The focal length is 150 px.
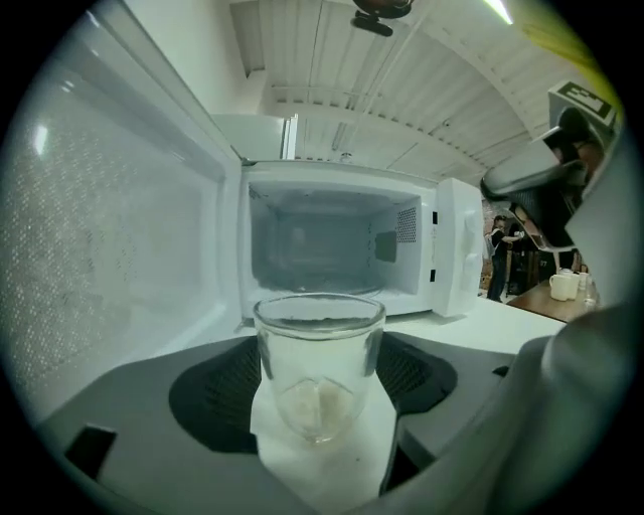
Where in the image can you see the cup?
(319,342)

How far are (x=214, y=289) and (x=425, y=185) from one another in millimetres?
348

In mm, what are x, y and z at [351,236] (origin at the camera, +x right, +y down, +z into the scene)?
(93, -66, 492)

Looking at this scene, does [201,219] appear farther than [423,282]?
No

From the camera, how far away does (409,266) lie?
0.265 metres

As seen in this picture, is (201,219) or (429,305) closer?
(201,219)

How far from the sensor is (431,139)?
195.9 centimetres

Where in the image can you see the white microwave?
(453, 256)

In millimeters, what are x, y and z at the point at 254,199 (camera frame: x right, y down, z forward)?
(-114, -94, 228)

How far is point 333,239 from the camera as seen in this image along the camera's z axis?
19.29 inches

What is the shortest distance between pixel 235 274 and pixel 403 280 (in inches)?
11.58

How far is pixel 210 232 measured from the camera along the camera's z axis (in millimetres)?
142

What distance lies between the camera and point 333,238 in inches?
19.28

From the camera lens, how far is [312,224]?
0.477 m

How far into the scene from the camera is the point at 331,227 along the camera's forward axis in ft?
1.587

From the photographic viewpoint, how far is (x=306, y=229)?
47.8 cm

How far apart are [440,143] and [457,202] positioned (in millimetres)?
3326

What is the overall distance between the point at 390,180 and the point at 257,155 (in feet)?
1.854

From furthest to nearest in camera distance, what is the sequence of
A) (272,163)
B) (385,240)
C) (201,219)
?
1. (385,240)
2. (272,163)
3. (201,219)
